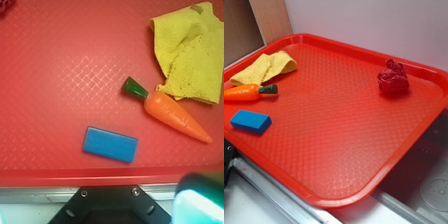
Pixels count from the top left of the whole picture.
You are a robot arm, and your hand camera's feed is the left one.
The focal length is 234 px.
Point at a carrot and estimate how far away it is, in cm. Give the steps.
Position in the image: (173, 114)
Edge pixels: (123, 83), (210, 137)
Size in the image = sqrt((210 - 123)**2 + (137 - 83)**2) = 102 px
True size ~ 12.3 cm
Depth = focal length * true size / size in the image = 234 * 12.3 / 102 = 28.2 cm
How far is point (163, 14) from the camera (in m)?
0.292
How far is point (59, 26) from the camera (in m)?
0.289
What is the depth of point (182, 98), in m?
0.286
